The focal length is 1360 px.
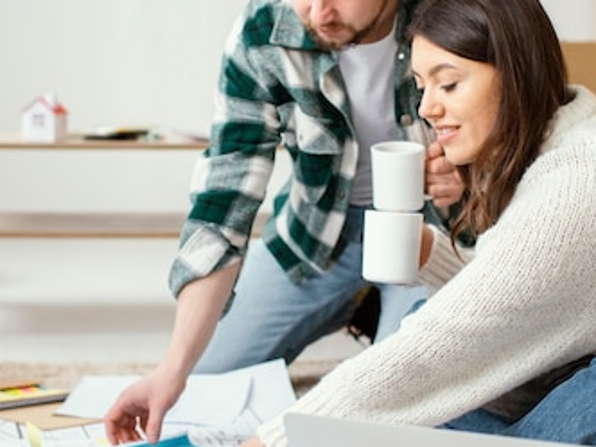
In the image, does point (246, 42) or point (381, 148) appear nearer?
point (381, 148)

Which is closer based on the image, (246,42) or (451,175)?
(451,175)

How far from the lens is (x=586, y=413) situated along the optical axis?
5.05ft

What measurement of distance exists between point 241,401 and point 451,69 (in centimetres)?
88

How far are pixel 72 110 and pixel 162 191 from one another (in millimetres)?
484

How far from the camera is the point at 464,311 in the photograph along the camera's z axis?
1.44 metres

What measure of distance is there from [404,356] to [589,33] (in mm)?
4455

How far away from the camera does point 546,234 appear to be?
145 cm

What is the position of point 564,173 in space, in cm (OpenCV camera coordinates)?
(29, -5, 148)

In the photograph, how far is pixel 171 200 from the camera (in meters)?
5.48

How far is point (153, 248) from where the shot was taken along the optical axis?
5266mm

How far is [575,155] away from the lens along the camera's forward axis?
1503 millimetres

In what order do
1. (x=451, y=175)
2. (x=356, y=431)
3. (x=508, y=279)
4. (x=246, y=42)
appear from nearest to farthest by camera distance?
1. (x=356, y=431)
2. (x=508, y=279)
3. (x=451, y=175)
4. (x=246, y=42)

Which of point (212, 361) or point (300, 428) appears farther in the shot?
point (212, 361)

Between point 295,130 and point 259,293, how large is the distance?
420 millimetres

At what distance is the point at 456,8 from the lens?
5.09 feet

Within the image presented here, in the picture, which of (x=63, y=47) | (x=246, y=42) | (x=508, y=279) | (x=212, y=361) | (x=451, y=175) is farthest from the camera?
(x=63, y=47)

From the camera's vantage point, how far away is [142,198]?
547cm

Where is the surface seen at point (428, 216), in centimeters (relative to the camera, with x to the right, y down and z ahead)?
(21, -1, 223)

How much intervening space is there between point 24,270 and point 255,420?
264cm

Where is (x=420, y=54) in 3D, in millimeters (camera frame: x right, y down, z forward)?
(142, -195, 1578)

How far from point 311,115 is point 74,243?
11.2 feet

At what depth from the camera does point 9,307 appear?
3780 mm
